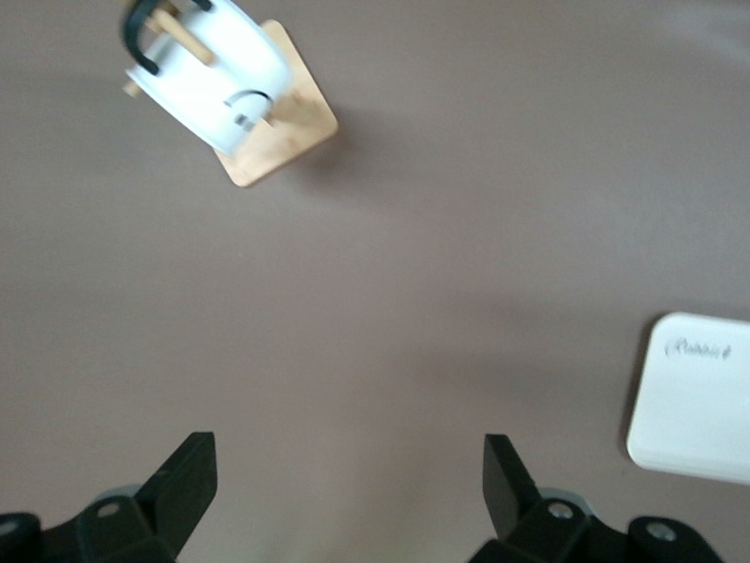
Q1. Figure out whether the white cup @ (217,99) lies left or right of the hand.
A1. Left

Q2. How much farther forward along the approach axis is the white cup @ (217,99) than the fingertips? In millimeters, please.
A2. 182 millimeters

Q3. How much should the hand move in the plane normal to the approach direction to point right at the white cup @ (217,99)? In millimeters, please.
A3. 108 millimeters to the left; 184 millimeters up

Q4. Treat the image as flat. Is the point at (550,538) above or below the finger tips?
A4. Below

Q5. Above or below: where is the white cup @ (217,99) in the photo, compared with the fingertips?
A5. Above

